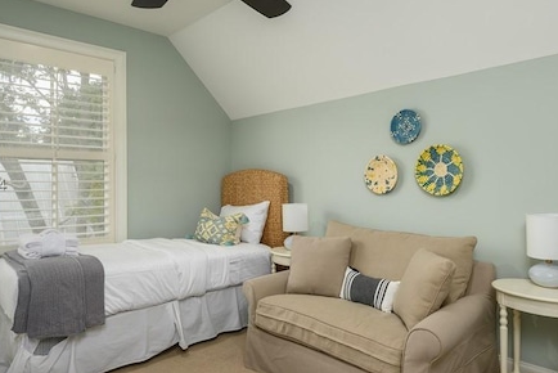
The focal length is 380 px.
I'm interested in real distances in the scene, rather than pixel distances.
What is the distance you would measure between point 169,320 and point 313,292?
1163 millimetres

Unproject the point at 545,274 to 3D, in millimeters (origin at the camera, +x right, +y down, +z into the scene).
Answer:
(1486, 491, 1992)

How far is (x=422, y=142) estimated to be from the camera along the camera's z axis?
2.88 metres

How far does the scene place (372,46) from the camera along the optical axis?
2899 millimetres

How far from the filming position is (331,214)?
11.9ft

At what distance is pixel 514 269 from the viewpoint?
2379 millimetres

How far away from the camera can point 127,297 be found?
2841 mm

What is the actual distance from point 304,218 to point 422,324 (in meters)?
1.78

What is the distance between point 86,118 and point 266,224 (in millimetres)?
1966

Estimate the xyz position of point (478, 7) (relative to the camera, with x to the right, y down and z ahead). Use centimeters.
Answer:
(124, -111, 226)

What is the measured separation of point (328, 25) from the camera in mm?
2977

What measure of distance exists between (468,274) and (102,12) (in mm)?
3796

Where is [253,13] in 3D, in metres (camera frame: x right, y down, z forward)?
(-0.20, -1.46, 3.27)

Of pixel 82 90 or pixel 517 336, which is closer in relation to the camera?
pixel 517 336

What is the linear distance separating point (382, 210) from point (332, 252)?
69 centimetres

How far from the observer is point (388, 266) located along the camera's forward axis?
102 inches

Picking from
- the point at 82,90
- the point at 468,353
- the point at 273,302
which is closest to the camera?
the point at 468,353

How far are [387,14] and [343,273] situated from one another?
185 centimetres

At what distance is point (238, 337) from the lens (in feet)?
11.1

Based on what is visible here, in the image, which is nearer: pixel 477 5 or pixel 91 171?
pixel 477 5

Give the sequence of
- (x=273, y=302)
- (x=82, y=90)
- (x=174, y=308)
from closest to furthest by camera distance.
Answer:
(x=273, y=302) < (x=174, y=308) < (x=82, y=90)

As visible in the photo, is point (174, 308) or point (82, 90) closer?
point (174, 308)

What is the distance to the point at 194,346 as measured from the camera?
3210 mm
